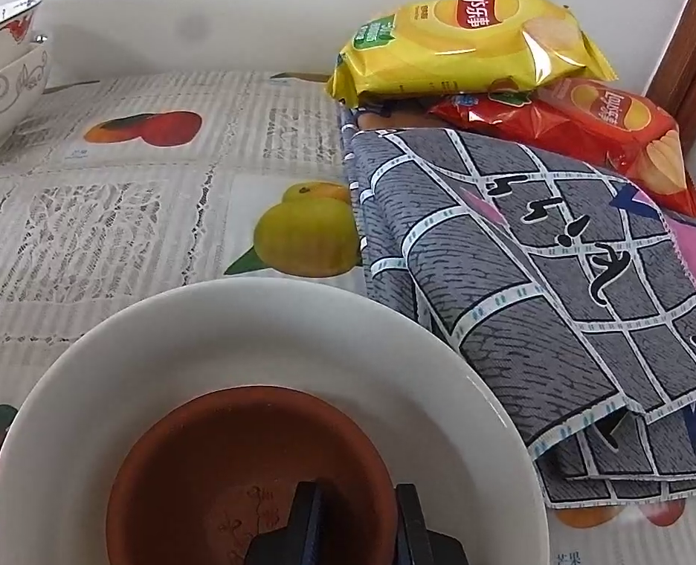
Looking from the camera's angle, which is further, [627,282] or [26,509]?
[627,282]

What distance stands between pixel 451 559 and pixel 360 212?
0.17m

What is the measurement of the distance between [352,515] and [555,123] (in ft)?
0.95

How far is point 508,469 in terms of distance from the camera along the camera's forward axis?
9.5cm

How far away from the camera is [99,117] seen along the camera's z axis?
0.981 ft

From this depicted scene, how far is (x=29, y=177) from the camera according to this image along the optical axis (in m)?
0.24

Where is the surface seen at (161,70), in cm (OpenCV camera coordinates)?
(-17.1, -20.8, 37.7)

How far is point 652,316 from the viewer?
19.0 centimetres

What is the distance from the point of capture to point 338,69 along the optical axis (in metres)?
0.29

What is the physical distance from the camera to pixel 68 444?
0.09m

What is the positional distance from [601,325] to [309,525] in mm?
146

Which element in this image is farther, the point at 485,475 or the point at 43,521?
the point at 485,475

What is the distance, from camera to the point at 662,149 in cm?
25.6

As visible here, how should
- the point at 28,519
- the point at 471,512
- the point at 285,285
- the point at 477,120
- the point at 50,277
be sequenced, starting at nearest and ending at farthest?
the point at 28,519 < the point at 471,512 < the point at 285,285 < the point at 50,277 < the point at 477,120

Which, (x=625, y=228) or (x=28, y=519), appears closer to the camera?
(x=28, y=519)

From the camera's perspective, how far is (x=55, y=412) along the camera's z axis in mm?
87

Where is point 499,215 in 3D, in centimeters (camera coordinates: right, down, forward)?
(6.8, -3.3, 20.1)

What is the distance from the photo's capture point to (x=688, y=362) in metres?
0.17

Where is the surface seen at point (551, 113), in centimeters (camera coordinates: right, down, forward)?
(13.8, -12.5, 28.5)

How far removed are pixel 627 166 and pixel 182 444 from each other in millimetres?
307

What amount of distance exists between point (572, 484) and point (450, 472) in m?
0.06

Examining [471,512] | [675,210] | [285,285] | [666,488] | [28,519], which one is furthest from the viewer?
[675,210]

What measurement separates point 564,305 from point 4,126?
0.36m
